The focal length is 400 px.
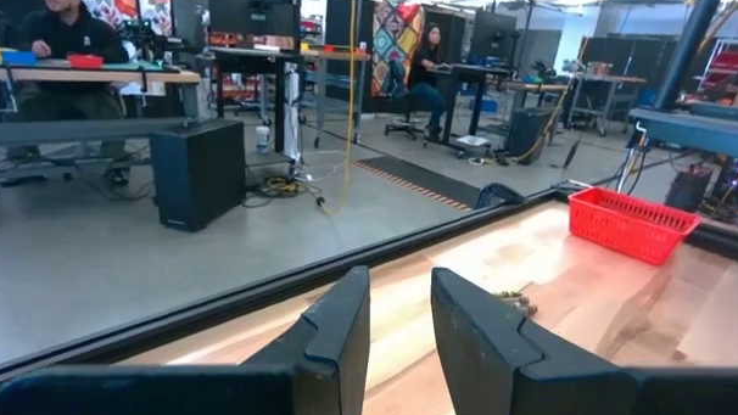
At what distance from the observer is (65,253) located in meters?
1.863

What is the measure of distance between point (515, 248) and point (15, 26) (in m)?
2.751

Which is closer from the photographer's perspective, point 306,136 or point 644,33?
point 306,136

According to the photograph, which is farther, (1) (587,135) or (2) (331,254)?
(1) (587,135)

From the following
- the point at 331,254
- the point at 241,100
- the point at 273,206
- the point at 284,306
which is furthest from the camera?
the point at 241,100

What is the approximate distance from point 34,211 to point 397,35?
4.632 meters

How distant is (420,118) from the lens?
544.7 centimetres

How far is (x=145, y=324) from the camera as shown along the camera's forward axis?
316mm

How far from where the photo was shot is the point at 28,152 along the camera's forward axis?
8.043ft

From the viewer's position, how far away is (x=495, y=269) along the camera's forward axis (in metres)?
0.480

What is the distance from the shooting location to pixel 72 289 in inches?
63.79

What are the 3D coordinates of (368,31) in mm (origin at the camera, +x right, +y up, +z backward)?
(-9, 2200, -4945)

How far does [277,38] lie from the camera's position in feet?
9.782

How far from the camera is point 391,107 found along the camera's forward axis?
5.684 metres

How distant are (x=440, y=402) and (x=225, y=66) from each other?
310.7 centimetres

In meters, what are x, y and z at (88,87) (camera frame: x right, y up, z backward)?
(-1.545, 0.663, -2.150)

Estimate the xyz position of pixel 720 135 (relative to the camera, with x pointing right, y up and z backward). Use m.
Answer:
(0.815, 0.166, -0.914)

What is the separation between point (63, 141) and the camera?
2.069m

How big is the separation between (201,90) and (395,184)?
1.657 meters

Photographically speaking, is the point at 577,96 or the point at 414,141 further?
the point at 577,96

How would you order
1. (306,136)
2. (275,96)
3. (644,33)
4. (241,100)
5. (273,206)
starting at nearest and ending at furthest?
(273,206) → (275,96) → (241,100) → (306,136) → (644,33)

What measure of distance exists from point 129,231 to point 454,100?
3.351 m

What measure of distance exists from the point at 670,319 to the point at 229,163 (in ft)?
7.868
